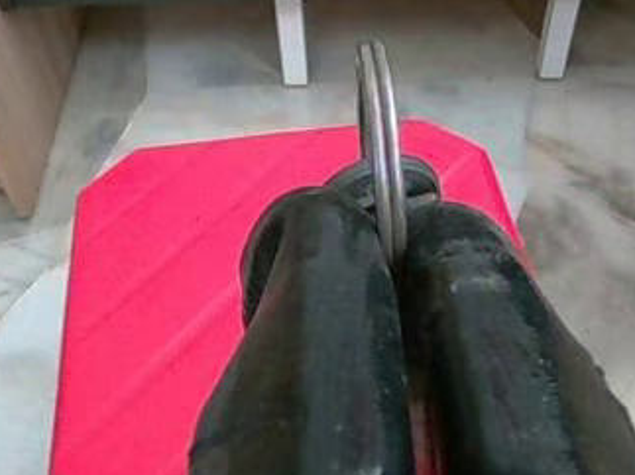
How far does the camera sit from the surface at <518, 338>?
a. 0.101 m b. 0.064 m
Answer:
b.
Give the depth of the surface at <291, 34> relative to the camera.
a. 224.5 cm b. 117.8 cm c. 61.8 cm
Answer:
b.
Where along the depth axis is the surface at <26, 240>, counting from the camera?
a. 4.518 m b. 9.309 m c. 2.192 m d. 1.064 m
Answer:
d.
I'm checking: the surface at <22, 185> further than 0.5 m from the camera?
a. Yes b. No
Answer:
a.
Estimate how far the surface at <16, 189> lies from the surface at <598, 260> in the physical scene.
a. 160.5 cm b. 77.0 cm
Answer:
b.
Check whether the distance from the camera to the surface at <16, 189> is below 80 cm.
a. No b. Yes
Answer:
a.
